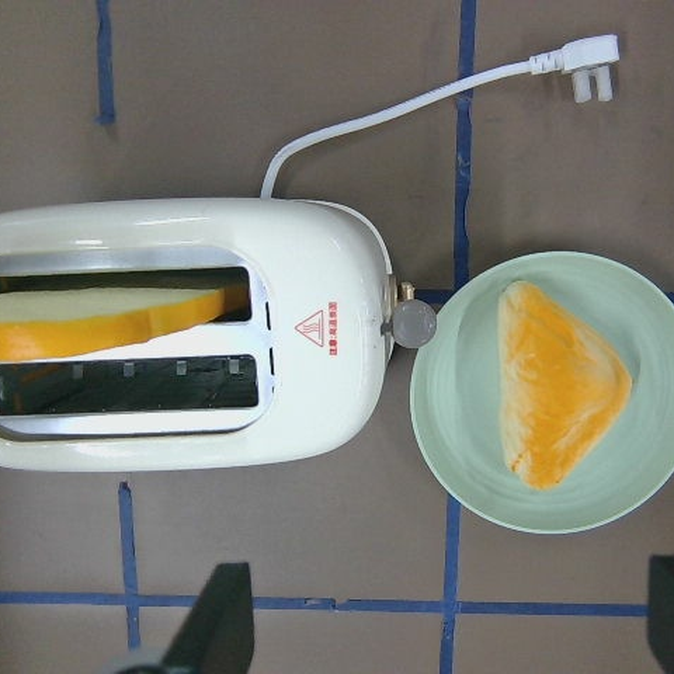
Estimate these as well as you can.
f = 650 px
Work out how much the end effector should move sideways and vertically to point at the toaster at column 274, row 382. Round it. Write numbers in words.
Left seven centimetres; up two centimetres
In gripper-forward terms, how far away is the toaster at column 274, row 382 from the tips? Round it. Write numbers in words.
Fifteen centimetres
